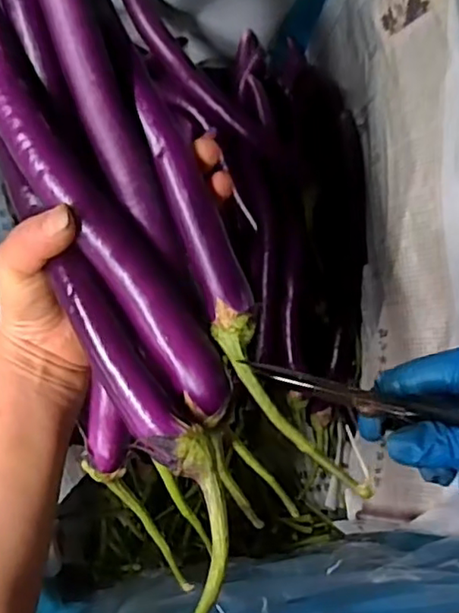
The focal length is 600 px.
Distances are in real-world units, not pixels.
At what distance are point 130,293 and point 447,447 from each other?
16.5 centimetres

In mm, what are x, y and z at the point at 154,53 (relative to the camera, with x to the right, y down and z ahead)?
(-76, -231, 628)

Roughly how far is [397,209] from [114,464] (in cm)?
32.2

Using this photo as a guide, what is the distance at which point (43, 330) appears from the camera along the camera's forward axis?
329 millimetres

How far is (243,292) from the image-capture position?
31.4cm

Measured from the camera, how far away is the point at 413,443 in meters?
0.264

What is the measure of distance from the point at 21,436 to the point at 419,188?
0.354m

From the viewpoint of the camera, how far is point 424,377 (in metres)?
0.296

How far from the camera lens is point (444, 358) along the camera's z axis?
29.2 cm

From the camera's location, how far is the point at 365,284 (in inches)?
26.06

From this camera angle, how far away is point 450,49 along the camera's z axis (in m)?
0.487

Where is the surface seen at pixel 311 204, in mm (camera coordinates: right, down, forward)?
(78, -92, 634)

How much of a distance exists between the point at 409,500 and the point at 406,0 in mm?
389

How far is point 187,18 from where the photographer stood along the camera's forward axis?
0.701 m

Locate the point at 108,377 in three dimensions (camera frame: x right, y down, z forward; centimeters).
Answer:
(-6.0, 3.7, 29.1)

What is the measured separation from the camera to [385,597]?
1.176 ft
